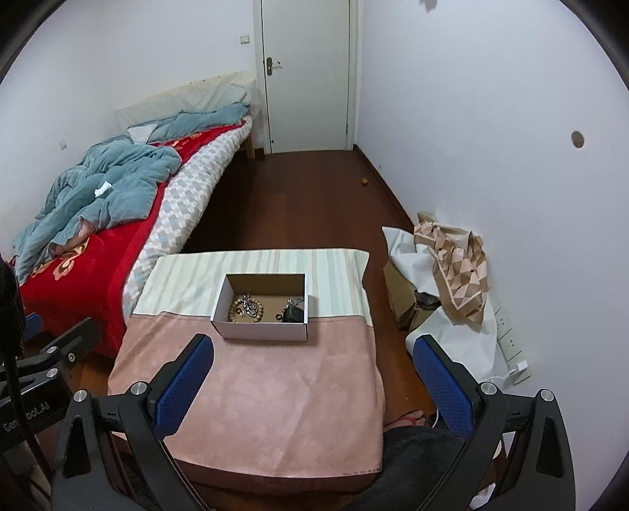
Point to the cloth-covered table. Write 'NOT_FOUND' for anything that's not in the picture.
251,385
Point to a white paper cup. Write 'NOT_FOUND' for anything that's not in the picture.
NOT_FOUND
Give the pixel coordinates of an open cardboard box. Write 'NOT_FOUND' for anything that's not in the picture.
259,329
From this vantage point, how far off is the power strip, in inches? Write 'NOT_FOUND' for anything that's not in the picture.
23.3
